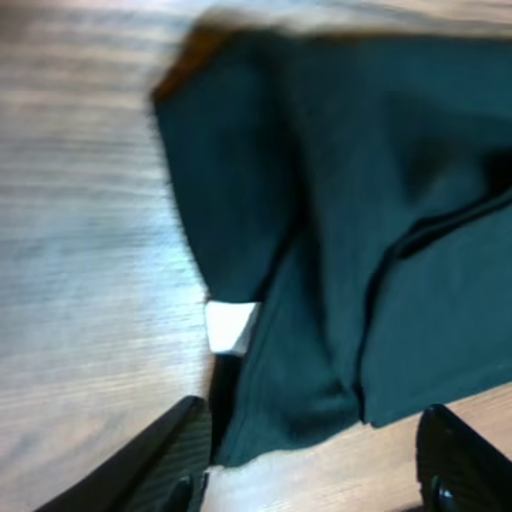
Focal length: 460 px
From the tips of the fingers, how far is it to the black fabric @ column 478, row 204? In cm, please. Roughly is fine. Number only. 9
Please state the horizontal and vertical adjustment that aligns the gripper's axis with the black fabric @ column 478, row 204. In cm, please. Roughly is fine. right: 5 / up: 2
